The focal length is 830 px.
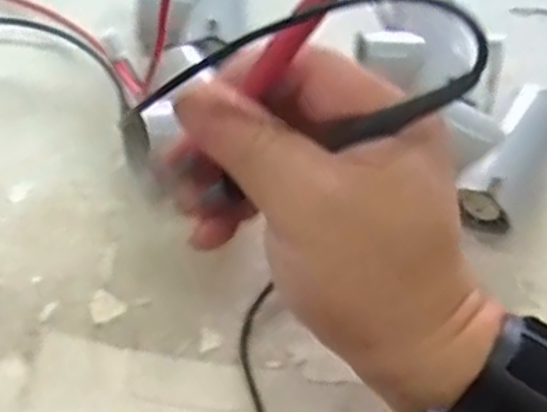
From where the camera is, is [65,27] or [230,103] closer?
[230,103]

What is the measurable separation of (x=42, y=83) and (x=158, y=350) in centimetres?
15.4

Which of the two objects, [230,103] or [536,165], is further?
[536,165]

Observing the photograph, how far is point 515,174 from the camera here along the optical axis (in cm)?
38.2

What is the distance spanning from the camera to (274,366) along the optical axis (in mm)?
360

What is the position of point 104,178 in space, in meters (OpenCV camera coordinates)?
(-0.081, -0.013, 0.397)

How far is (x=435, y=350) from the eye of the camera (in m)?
0.29

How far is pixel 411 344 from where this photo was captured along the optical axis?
0.29 meters

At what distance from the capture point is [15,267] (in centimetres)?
37.4

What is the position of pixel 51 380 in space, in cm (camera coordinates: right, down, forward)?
(-9.3, 7.4, 34.9)

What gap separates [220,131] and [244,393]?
0.12 meters

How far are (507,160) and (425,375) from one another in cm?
13.0

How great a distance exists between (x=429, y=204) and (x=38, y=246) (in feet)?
0.62

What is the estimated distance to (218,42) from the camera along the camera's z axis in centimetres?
41.3

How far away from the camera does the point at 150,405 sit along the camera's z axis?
13.70 inches

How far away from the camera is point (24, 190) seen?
0.40 metres

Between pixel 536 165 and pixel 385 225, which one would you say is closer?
pixel 385 225

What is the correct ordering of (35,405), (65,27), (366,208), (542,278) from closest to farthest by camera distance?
(366,208) < (35,405) < (542,278) < (65,27)

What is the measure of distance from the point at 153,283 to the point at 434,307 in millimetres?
140

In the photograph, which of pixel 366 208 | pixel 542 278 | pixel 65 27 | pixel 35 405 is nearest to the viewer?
pixel 366 208

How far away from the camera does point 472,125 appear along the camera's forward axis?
15.60 inches

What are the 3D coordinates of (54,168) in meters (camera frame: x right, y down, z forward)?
(-0.105, -0.018, 0.400)

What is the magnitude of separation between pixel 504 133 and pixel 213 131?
15.9 centimetres
